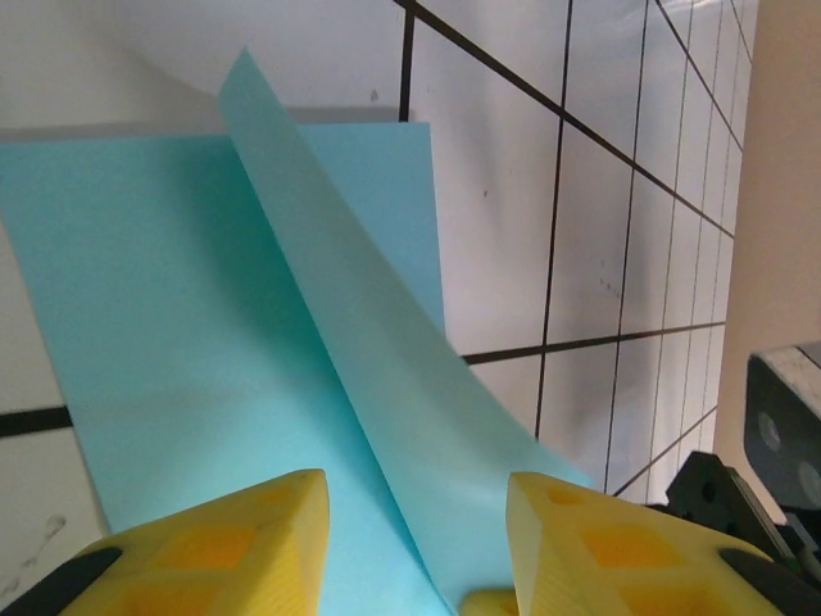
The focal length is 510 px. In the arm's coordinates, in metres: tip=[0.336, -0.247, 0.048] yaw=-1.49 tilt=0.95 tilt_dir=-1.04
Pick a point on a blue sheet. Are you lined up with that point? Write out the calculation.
Blue sheet: pixel (193, 334)
Where the gripper would land if lowered straight down: (286, 448)
Gap right in the picture ≈ -0.021 m
Gap up in the picture ≈ 0.029 m
Picture right, in the arm's axes = (cos(yaw), sin(yaw)) = (cos(-1.49), sin(-1.49)) = (0.081, -0.997)
Picture up, in the arm's axes = (-sin(yaw), cos(yaw)) = (0.997, 0.081)
Move = gap right * picture right + gap up * picture up = -0.021 * (0.081, -0.997) + 0.029 * (0.997, 0.081) = (0.027, 0.023) m
New position = tip + move = (0.336, -0.247) + (0.027, 0.023) = (0.363, -0.224) m
Distance to move = sqrt(0.027^2 + 0.023^2) = 0.035 m
Lined up (within 0.02 m)? 0.035 >= 0.02, so no
